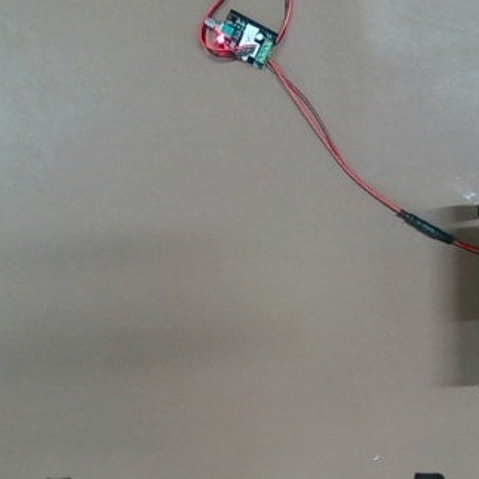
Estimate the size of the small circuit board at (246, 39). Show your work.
Real size: about 5.2 cm
Opposite edges: (218, 25), (270, 52)
Apparent size = sqrt((270 - 218)^2 + (52 - 25)^2) = 59 px
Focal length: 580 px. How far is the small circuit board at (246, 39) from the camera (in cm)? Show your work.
Distance from the camera = focal length * real size / apparent size = 580 * 5.2 / 59 = 51.1 cm
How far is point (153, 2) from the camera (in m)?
0.526
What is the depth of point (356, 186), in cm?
55.7
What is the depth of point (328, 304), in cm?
58.5
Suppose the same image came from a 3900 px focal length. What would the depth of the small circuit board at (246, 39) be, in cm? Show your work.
Distance from the camera = focal length * real size / apparent size = 3900 * 5.2 / 59 = 343.7 cm
